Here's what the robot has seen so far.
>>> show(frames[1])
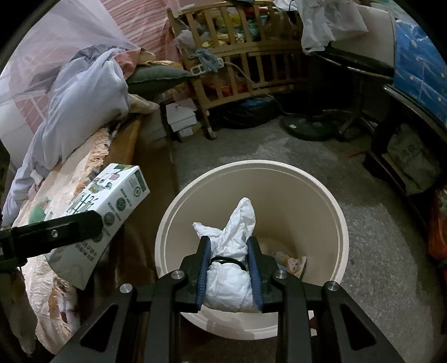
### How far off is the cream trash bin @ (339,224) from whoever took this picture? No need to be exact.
191 mm.

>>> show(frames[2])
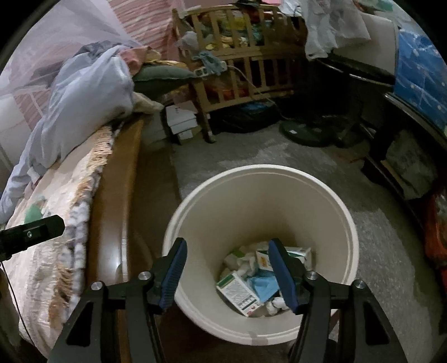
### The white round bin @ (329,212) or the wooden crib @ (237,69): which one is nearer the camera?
The white round bin.

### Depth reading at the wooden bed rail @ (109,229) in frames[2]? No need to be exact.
154 mm.

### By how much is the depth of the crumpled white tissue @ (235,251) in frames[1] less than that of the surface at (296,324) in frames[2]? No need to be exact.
40 mm.

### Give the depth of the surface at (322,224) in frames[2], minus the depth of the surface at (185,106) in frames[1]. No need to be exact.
-760 mm.

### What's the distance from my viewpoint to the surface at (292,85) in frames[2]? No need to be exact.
867 mm.

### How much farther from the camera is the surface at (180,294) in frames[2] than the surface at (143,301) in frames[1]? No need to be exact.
120 mm.

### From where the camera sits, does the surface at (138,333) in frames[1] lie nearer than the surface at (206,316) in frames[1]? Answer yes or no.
Yes.

